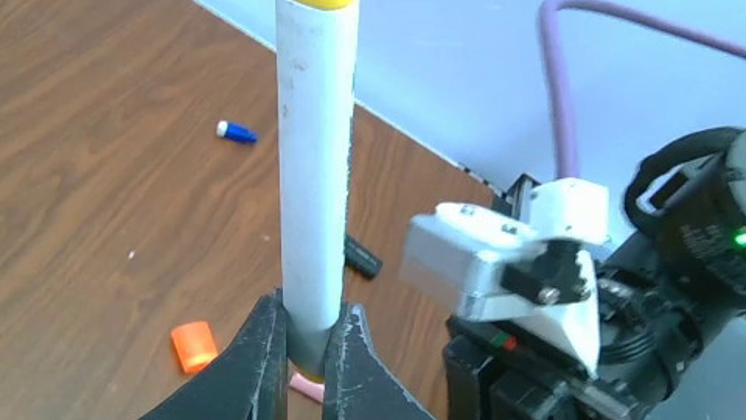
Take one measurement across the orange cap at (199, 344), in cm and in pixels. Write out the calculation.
Physical size ≈ 2.7 cm
Endpoints: (176, 353), (214, 339)
Size in pixels = sqrt((214 - 176)^2 + (353 - 339)^2) = 40 px
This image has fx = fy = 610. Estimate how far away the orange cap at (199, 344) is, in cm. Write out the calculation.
Depth = focal length * physical size / size in pixels = 610 * 2.7 / 40 = 41.2 cm
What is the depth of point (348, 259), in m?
0.553
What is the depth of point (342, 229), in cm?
11.8
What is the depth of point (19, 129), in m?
0.489
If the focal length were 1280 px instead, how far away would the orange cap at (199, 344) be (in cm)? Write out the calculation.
Depth = focal length * physical size / size in pixels = 1280 * 2.7 / 40 = 86.4 cm
